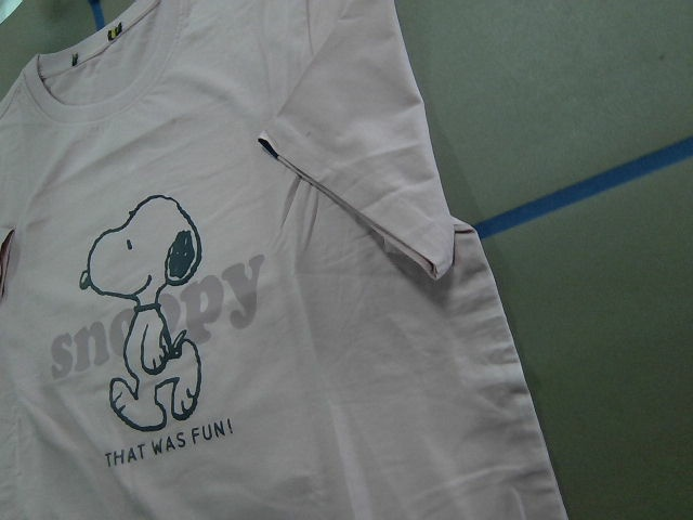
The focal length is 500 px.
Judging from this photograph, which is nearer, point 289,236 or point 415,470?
point 415,470

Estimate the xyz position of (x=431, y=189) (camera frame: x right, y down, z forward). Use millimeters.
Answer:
(50, -41, 297)

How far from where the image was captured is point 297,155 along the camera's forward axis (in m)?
0.344

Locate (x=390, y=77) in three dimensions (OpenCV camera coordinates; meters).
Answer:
(0.028, -0.118, 0.327)

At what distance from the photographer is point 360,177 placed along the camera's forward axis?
32.1cm

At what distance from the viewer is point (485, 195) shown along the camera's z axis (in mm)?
291

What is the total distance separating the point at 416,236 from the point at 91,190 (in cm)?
29.3

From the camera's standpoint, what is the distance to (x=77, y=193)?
0.428 meters

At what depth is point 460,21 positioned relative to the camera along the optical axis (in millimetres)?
315

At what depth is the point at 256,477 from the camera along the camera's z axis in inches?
12.44

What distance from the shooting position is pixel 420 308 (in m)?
0.294

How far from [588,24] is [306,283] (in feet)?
0.738

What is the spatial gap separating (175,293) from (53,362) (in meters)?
0.132

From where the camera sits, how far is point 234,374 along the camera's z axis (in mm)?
336

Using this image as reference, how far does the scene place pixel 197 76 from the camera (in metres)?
0.395

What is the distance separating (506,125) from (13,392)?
1.430 feet

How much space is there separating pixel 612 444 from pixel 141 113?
0.403 meters

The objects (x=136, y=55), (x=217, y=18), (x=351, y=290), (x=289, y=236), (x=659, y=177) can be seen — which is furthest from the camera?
(x=136, y=55)

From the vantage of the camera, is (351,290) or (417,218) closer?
(417,218)

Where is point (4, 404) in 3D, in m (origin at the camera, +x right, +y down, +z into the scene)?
(-0.288, 0.123, 0.418)

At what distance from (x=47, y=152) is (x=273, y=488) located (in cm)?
35.9

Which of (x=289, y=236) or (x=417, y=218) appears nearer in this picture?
(x=417, y=218)

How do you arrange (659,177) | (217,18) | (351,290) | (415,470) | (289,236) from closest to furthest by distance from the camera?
(659,177)
(415,470)
(351,290)
(289,236)
(217,18)
